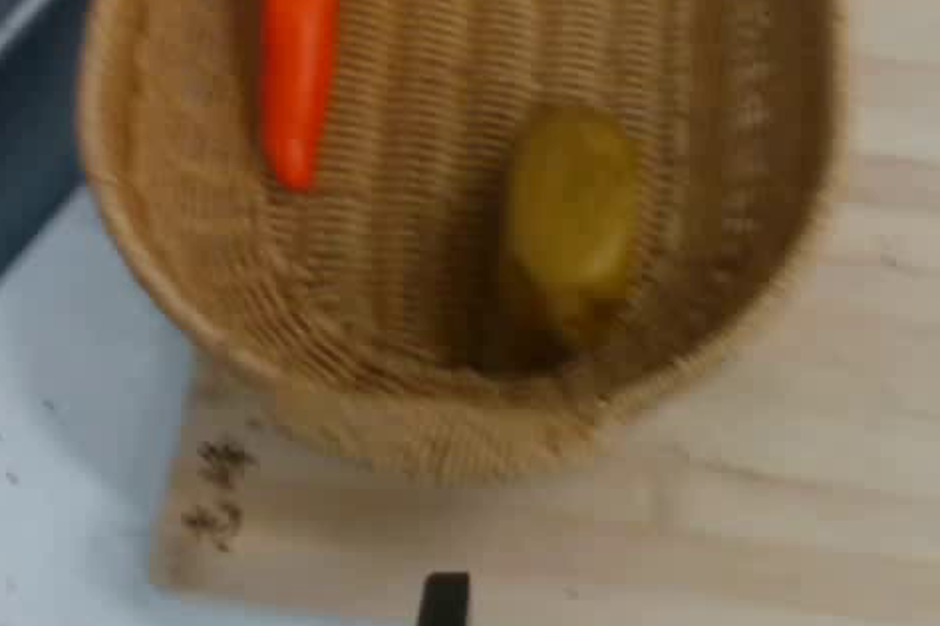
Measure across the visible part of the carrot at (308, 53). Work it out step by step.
Physical size ≈ 2.6 cm
Edges: (262, 52), (334, 54)
Size in pixels = √((334 - 262)² + (54 - 52)²) = 72 px
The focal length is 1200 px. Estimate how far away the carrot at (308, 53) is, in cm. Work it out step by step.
Depth = focal length × physical size / size in pixels = 1200 × 2.6 / 72 = 43.3 cm
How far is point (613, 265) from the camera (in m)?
0.413
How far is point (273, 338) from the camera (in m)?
0.420
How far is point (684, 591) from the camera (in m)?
0.424
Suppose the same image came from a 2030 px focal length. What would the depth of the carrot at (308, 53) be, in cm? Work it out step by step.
Depth = focal length × physical size / size in pixels = 2030 × 2.6 / 72 = 73.3 cm
